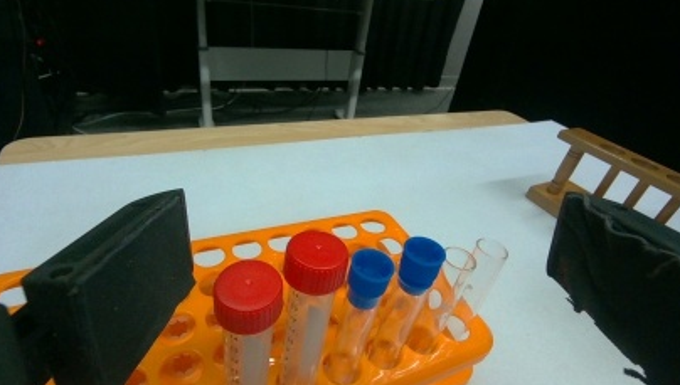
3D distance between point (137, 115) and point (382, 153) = 1.74 metres
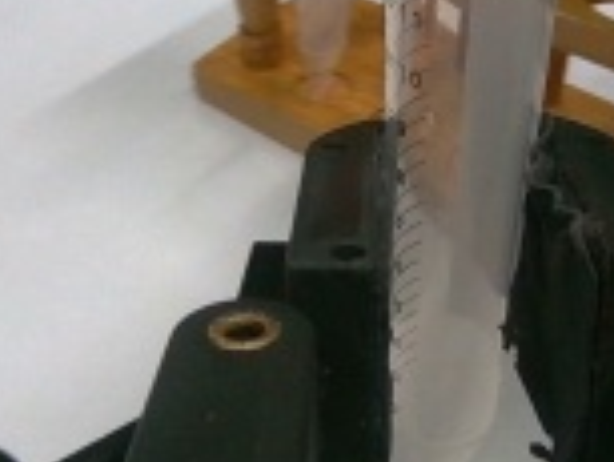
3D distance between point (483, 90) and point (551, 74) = 0.20 metres
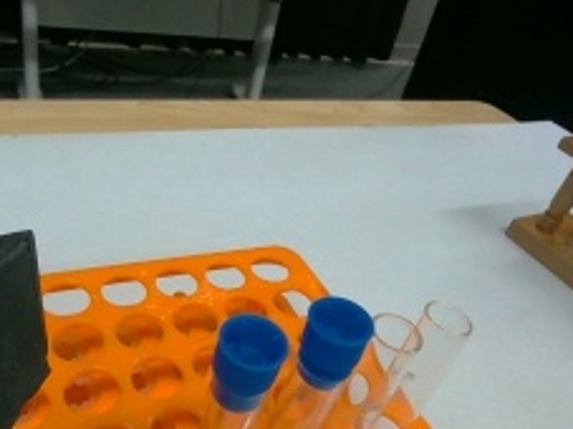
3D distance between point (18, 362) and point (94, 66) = 2.12 metres
